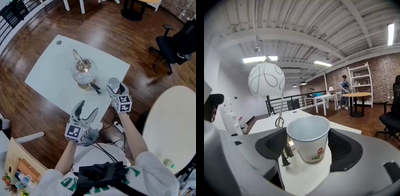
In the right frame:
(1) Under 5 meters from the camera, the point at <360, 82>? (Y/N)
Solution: Y
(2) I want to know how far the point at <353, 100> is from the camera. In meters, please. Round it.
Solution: Close to 2.42 meters.
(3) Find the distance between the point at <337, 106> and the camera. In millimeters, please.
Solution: About 2713 millimeters from the camera.
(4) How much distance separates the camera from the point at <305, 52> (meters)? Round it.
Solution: Looks like 2.31 meters.
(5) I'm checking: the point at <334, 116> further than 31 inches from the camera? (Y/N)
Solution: Y
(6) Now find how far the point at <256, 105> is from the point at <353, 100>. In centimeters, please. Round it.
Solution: Estimated: 644 centimeters.
